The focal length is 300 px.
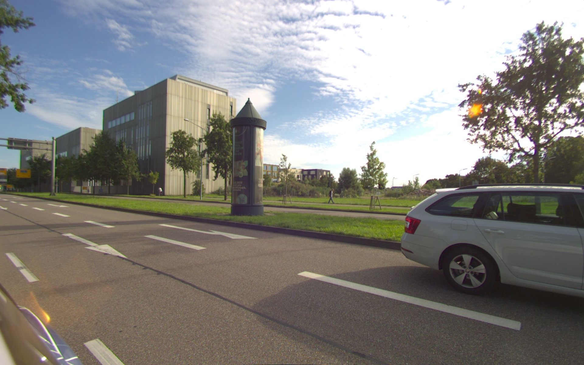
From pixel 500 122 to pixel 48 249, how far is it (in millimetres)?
24087

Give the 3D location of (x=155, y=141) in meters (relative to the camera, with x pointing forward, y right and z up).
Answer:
(65.06, -28.38, 8.25)

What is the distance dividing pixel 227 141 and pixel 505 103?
1014 inches

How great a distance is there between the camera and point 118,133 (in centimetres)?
7951

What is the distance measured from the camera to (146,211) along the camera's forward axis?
1630 centimetres

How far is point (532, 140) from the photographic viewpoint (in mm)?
17498

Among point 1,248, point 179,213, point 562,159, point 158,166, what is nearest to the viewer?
point 1,248

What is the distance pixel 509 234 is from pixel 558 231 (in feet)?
1.55

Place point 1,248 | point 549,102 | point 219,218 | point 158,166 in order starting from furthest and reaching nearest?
point 158,166
point 549,102
point 219,218
point 1,248

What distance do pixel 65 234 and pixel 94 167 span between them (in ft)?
197

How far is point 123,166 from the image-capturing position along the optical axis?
55285 millimetres

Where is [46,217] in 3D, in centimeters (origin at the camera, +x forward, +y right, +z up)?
(1561, -1242, -177)

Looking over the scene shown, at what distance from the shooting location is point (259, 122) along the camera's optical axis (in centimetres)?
1382

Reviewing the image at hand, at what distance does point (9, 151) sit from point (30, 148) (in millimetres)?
1844

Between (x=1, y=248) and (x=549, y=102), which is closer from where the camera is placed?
(x=1, y=248)

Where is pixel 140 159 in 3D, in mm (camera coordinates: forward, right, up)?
(69137, -33423, 4831)

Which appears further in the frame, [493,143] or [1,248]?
[493,143]

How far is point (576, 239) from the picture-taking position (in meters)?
3.40

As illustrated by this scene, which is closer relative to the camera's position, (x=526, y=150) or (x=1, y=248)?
(x=1, y=248)

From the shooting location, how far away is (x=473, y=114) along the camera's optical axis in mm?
19471

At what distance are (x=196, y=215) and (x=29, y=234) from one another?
582 cm

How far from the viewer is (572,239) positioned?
11.2ft

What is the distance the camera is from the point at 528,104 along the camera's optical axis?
16.9 metres
